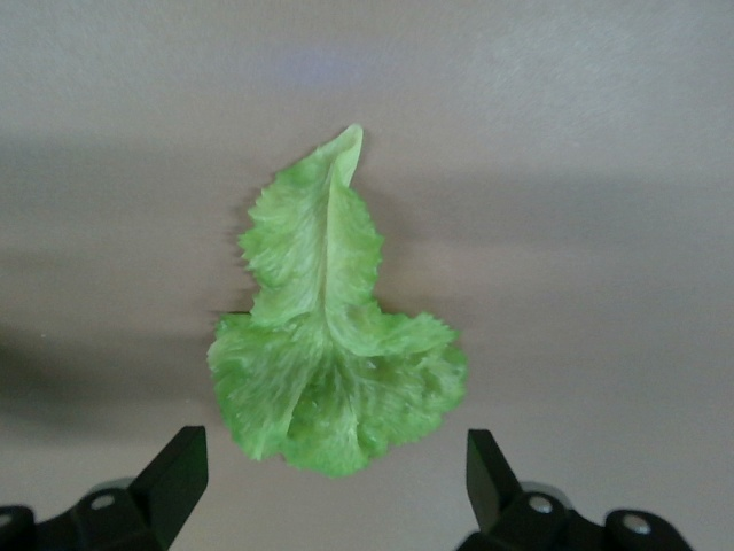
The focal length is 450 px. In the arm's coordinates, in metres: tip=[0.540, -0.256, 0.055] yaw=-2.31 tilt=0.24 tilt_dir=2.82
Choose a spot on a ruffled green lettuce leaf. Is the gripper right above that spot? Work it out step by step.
Ruffled green lettuce leaf: pixel (327, 346)
Going straight down, the gripper lands at: (334, 366)
Error right in the picture ≈ -0.002 m
Error up in the picture ≈ 0.011 m
Picture right, in the arm's axes = (cos(yaw), sin(yaw)) = (cos(-2.31), sin(-2.31)) = (-0.674, -0.739)
Picture up, in the arm's axes = (-sin(yaw), cos(yaw)) = (0.739, -0.674)
Move = error right × picture right + error up × picture up = -0.002 × (-0.674, -0.739) + 0.011 × (0.739, -0.674) = (0.009, -0.006) m
New position = tip + move = (0.540, -0.256) + (0.009, -0.006) = (0.549, -0.262) m
Distance to move = √(0.009² + (-0.006)²) = 0.011 m
Lined up (within 0.02 m)? 0.011 < 0.02, so yes
